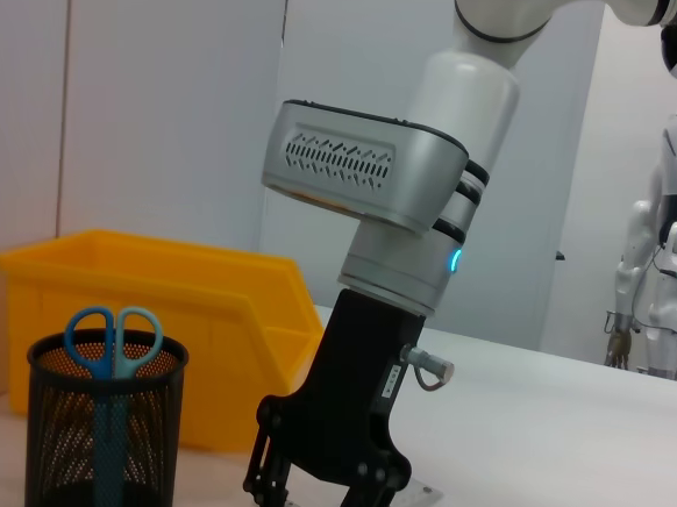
| pixel [61, 316] camera distance | 48.9 cm. |
| the yellow bin at [168, 300] camera distance | 47.3 cm. |
| the pen holder at [102, 440] camera distance | 35.4 cm. |
| pixel [622, 34] camera distance | 239.9 cm. |
| pixel [20, 19] camera distance | 49.9 cm. |
| pixel [583, 199] camera distance | 252.0 cm. |
| d(pixel [130, 95], the yellow bin at [168, 300]) | 24.7 cm. |
| depth offset pixel [244, 197] relative to pixel [130, 95] | 26.4 cm. |
